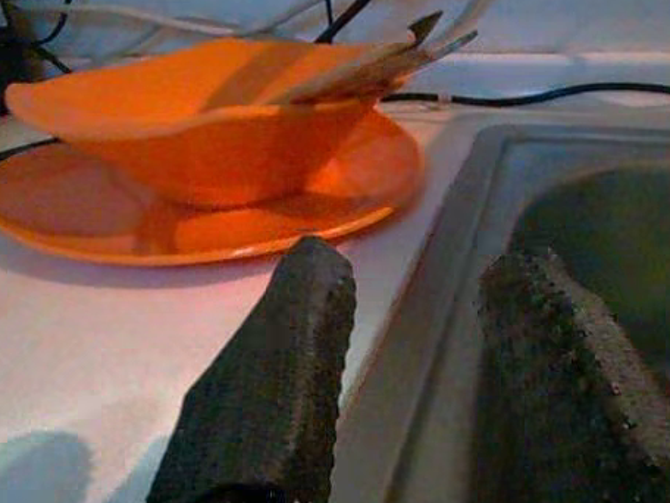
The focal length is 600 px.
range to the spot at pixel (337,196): 0.29 m.
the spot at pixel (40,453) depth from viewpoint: 0.16 m.
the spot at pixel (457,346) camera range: 0.19 m.
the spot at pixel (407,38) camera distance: 0.22 m.
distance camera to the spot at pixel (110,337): 0.21 m.
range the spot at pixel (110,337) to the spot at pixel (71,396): 0.03 m.
